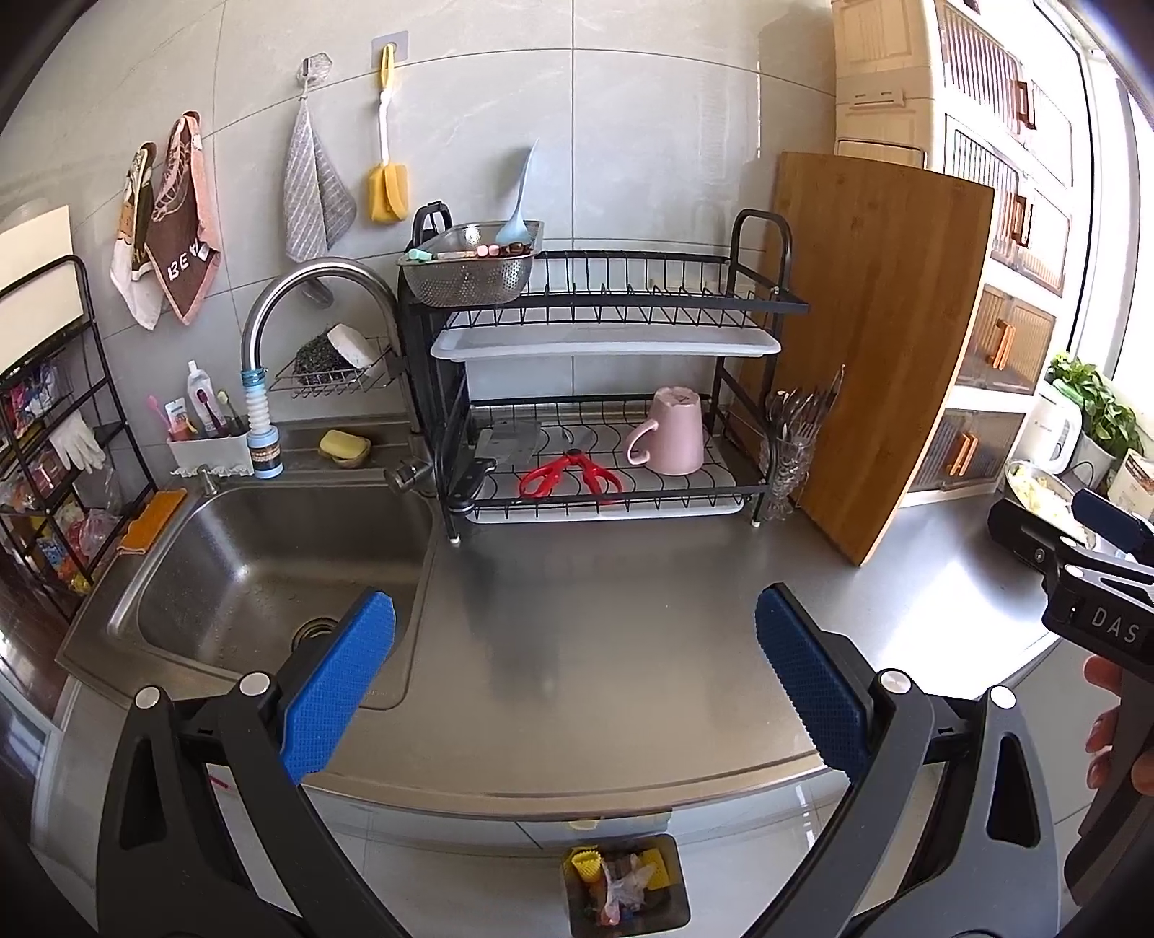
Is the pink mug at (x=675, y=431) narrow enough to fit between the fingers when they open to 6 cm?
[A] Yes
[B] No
B

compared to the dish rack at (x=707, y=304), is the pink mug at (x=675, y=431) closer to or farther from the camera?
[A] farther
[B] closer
A

